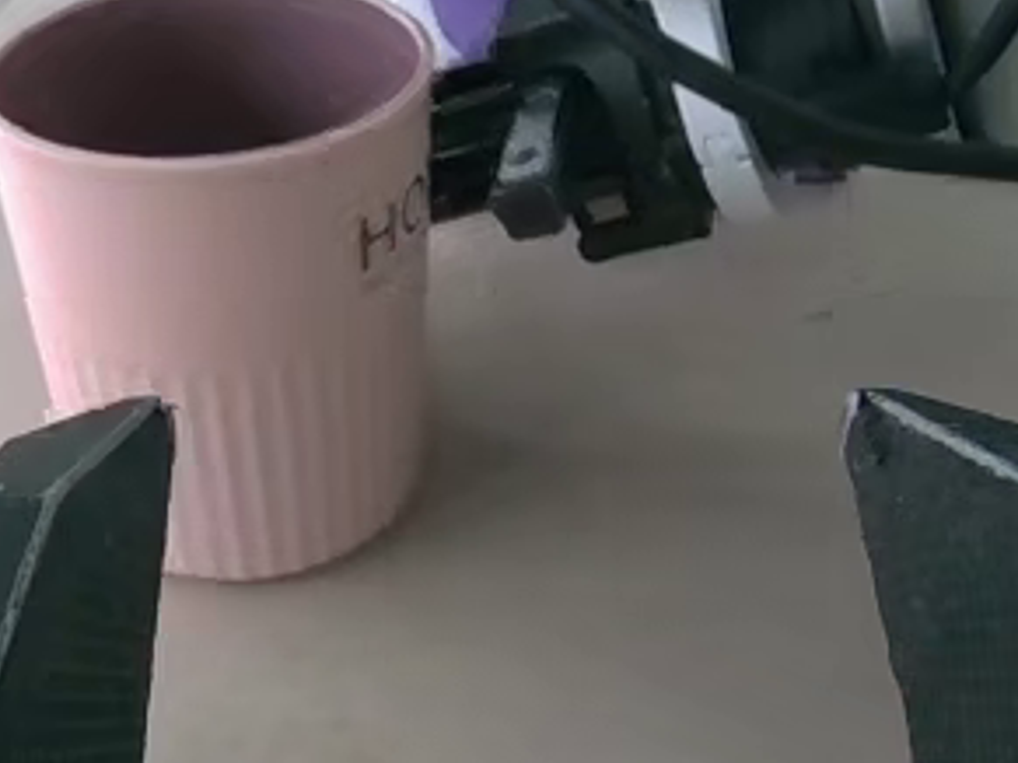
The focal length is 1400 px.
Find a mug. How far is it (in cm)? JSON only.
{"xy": [218, 264], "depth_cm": 22.3}
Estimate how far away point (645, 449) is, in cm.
29.3
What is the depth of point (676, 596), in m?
0.261
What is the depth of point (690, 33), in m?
0.246
